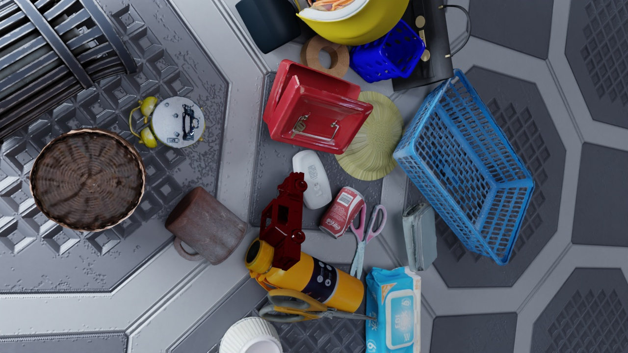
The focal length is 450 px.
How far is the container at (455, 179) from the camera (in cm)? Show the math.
Opposite edges: (419, 107), (518, 234)
Real size across the line of sight ≈ 34.6 cm
Size in pixels = √((518 - 419)² + (234 - 107)²) = 161 px
Depth = focal length × real size / size in pixels = 450 × 34.6 / 161 = 96.7 cm
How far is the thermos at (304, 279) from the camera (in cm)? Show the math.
Opposite edges: (244, 259), (364, 295)
Real size across the line of sight ≈ 23.3 cm
Size in pixels = √((364 - 244)² + (295 - 259)²) = 125 px
Depth = focal length × real size / size in pixels = 450 × 23.3 / 125 = 83.9 cm
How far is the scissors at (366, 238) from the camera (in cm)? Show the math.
Opposite edges: (381, 204), (349, 274)
Real size across the line of sight ≈ 16.0 cm
Size in pixels = √((381 - 349)² + (274 - 204)²) = 77 px
Depth = focal length × real size / size in pixels = 450 × 16.0 / 77 = 93.5 cm
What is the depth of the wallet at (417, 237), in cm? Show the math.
Opposite edges: (418, 203), (423, 270)
Real size across the line of sight ≈ 14.4 cm
Size in pixels = √((423 - 418)² + (270 - 203)²) = 67 px
Depth = focal length × real size / size in pixels = 450 × 14.4 / 67 = 96.7 cm
